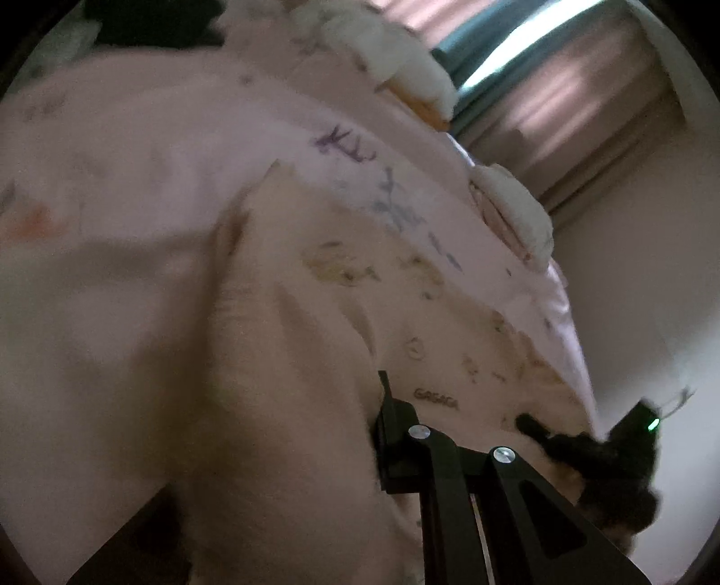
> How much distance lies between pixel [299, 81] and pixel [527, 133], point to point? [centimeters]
Roughly 127.0 cm
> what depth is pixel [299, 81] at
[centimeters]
Roughly 40.1 cm
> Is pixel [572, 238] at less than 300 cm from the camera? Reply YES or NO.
YES
